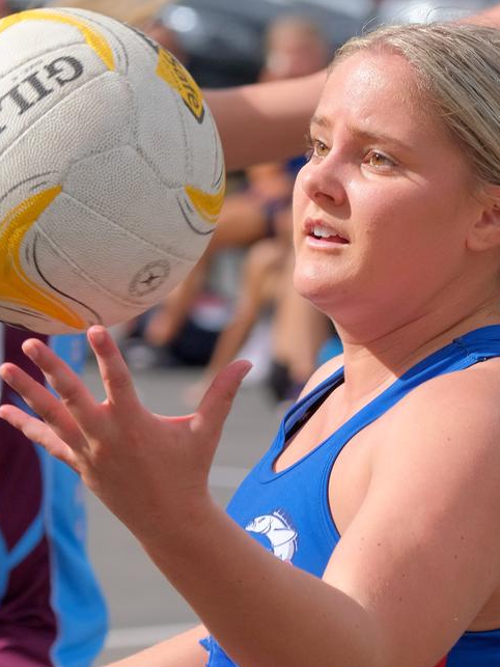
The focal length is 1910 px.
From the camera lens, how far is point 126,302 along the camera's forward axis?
2.43m

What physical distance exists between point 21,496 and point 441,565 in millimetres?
1444

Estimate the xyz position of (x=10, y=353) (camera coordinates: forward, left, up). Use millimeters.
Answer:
(3163, 395, -33)

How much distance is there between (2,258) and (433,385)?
630 millimetres

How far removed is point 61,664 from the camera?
3.17 metres

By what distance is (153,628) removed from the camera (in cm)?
571

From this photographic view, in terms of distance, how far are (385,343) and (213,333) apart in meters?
9.25

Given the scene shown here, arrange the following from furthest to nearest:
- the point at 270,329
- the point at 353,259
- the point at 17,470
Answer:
the point at 270,329 > the point at 17,470 > the point at 353,259

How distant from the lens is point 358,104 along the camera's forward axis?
209 centimetres

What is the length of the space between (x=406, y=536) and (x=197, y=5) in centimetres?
1368

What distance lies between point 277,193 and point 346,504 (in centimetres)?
868

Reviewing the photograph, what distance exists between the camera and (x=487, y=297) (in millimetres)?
2190

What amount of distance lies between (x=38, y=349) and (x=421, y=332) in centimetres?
55

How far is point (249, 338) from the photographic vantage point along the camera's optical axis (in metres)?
10.9

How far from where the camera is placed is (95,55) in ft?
8.18

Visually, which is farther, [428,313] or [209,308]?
[209,308]

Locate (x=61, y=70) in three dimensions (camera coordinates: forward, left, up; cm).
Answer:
(244, 24, 34)

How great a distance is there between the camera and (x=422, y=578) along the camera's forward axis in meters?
1.82

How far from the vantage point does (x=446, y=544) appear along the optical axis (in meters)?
1.85

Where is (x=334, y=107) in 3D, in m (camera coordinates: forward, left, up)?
(2.12, -0.09, 0.25)

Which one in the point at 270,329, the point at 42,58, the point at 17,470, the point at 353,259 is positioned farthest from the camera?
the point at 270,329

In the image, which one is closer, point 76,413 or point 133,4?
point 76,413

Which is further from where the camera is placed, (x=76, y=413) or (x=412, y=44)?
(x=412, y=44)
